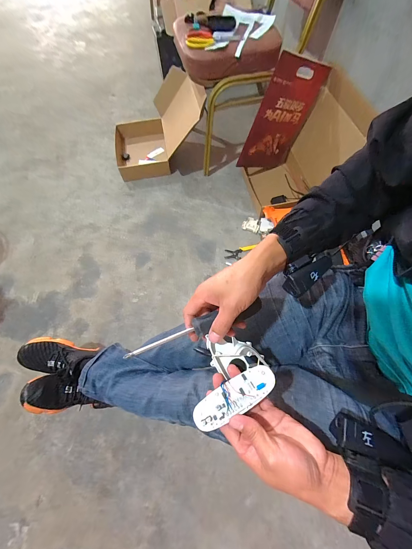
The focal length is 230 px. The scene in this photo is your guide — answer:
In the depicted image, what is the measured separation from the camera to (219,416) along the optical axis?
26.8 cm

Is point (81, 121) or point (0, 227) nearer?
point (0, 227)

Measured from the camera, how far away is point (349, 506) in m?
0.208

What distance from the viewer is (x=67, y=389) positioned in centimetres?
60.9

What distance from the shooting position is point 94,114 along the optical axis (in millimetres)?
1274

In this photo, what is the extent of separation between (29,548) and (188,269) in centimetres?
97.0

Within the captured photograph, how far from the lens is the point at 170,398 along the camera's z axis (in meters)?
0.408

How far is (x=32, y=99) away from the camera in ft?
4.152

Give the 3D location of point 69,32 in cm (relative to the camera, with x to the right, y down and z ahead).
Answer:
(-82.3, -144.8, 147.7)

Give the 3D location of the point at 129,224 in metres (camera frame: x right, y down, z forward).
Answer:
(-0.345, -0.218, 1.047)

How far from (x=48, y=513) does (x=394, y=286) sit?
1.038m

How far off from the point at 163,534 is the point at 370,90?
149.9 cm

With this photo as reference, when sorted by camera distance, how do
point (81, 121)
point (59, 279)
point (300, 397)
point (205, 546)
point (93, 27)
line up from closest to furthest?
point (300, 397)
point (205, 546)
point (59, 279)
point (81, 121)
point (93, 27)

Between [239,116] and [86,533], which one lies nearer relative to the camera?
[86,533]

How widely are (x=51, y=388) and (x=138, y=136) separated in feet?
3.912

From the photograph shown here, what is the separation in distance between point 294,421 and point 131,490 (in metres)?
0.673

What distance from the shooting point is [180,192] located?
3.689ft

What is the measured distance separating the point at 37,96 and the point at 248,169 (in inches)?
46.37

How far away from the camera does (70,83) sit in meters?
1.345

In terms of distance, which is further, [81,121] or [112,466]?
[81,121]

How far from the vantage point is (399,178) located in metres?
0.256

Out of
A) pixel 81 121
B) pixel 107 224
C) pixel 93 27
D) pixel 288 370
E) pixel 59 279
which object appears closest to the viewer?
pixel 288 370

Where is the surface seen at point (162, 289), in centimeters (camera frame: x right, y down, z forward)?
(-17.4, 7.0, 92.3)
